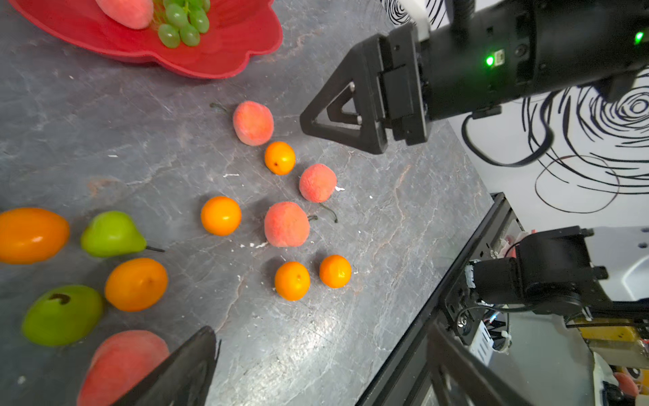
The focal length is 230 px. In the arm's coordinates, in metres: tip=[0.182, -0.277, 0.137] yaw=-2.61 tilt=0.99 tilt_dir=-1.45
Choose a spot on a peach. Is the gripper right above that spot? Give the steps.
Peach: pixel (287, 227)
Where the gripper would land: (244, 321)
Gap right in the picture ≈ 0.019 m
Gap up in the picture ≈ 0.072 m
Picture right, in the arm's axes = (cos(yaw), sin(yaw)) = (cos(-2.61), sin(-2.61)) = (-0.862, -0.507)
Picture up, in the arm's axes = (-sin(yaw), cos(yaw)) = (0.507, -0.862)
Move = gap right × picture right + gap up × picture up = 0.019 × (-0.862, -0.507) + 0.072 × (0.507, -0.862) = (0.020, -0.072) m
New position = tip + move = (0.182, -0.277) + (0.020, -0.072) = (0.202, -0.349) m
Distance to move = √(0.020² + (-0.072)²) = 0.075 m
Lined up (within 0.02 m)? 0.075 ≥ 0.02, so no
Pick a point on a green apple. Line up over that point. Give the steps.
Green apple: pixel (64, 315)
Where the gripper would land: (244, 321)
Gap right in the picture ≈ -0.107 m
Gap up in the picture ≈ 0.007 m
Picture right, in the arm's axes = (cos(yaw), sin(yaw)) = (cos(-2.61), sin(-2.61)) = (-0.862, -0.507)
Picture up, in the arm's axes = (-sin(yaw), cos(yaw)) = (0.507, -0.862)
Move = gap right × picture right + gap up × picture up = -0.107 × (-0.862, -0.507) + 0.007 × (0.507, -0.862) = (0.096, 0.048) m
New position = tip + move = (0.182, -0.277) + (0.096, 0.048) = (0.278, -0.229) m
Distance to move = √(0.096² + 0.048²) = 0.107 m
Lined up already (within 0.02 m)? 0.107 ≥ 0.02, so no
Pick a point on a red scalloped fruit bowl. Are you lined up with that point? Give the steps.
Red scalloped fruit bowl: pixel (244, 32)
Where the gripper would land: (244, 321)
Gap right in the picture ≈ -0.043 m
Gap up in the picture ≈ 0.297 m
Picture right, in the arm's axes = (cos(yaw), sin(yaw)) = (cos(-2.61), sin(-2.61)) = (-0.862, -0.507)
Picture up, in the arm's axes = (-sin(yaw), cos(yaw)) = (0.507, -0.862)
Move = gap right × picture right + gap up × picture up = -0.043 × (-0.862, -0.507) + 0.297 × (0.507, -0.862) = (0.188, -0.234) m
New position = tip + move = (0.182, -0.277) + (0.188, -0.234) = (0.370, -0.511) m
Distance to move = √(0.188² + (-0.234)²) = 0.300 m
Lined up (within 0.02 m)? 0.300 ≥ 0.02, so no
